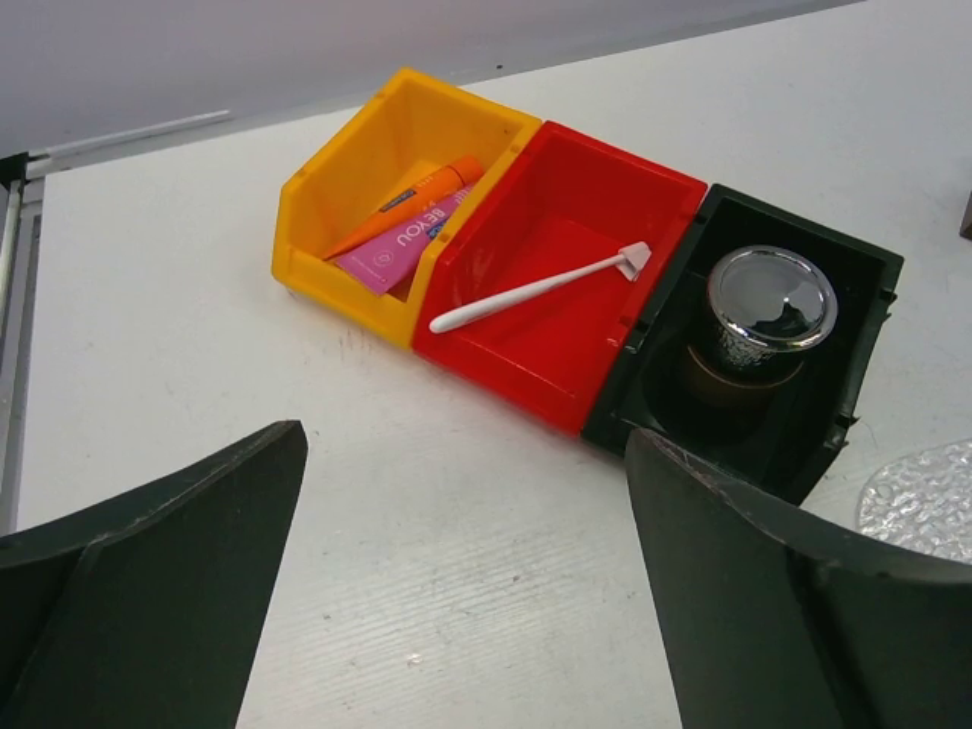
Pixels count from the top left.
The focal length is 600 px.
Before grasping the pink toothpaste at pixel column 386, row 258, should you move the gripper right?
no

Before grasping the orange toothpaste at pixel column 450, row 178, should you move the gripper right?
no

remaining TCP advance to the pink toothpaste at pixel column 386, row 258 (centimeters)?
roughly 23.1 cm

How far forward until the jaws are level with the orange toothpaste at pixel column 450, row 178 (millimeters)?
roughly 312 mm

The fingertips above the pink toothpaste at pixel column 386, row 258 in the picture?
no

